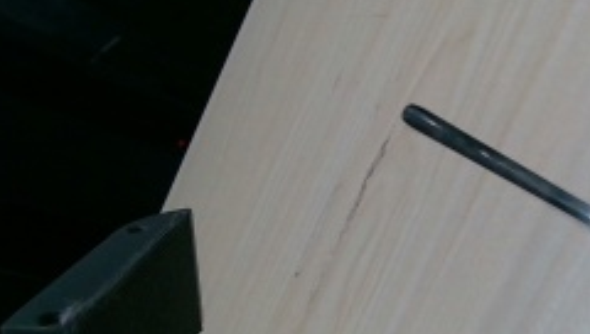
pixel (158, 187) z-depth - 1.57 m.
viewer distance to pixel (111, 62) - 1.70 m.
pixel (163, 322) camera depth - 0.08 m.
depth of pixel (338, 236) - 0.27 m.
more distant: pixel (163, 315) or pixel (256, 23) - Pixel (256, 23).
